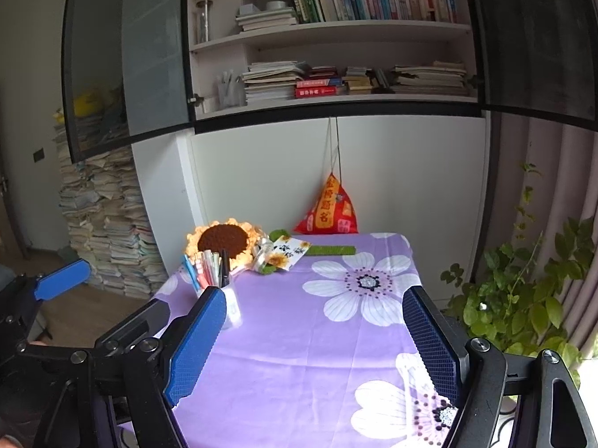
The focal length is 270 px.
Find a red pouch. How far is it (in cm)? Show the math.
Location: (334, 214)
Edge pixels: (315, 203), (357, 230)
Size in pixels = sqrt((357 - 315)^2 + (230 - 203)^2) = 50 px
True size: about 15.3 cm
Distance from the camera = focal length * true size / size in pixels = 270 * 15.3 / 50 = 82.6 cm
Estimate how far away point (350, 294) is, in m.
0.52
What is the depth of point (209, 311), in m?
0.10
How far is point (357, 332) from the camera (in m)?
0.42
